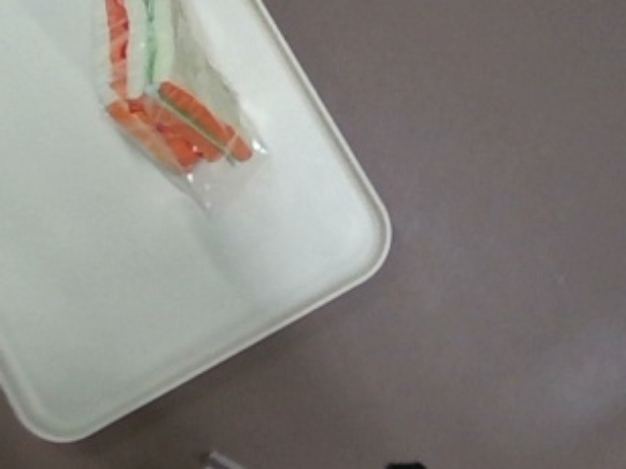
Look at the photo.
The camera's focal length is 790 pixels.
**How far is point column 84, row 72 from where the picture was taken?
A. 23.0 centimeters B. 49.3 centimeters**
B. 49.3 centimeters

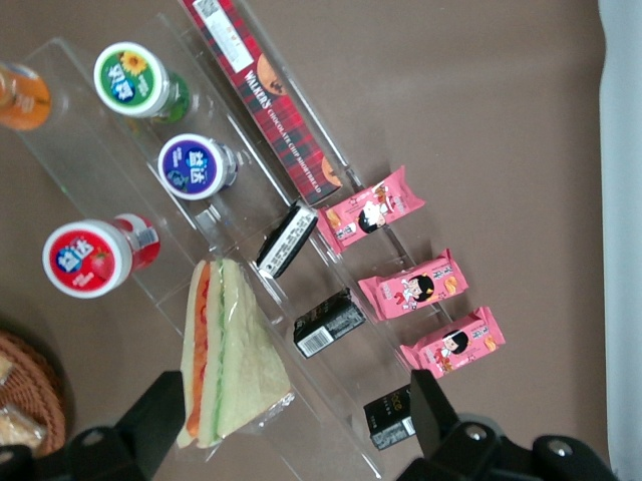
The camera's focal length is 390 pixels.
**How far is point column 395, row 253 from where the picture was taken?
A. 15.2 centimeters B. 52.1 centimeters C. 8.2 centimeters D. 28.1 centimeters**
B. 52.1 centimeters

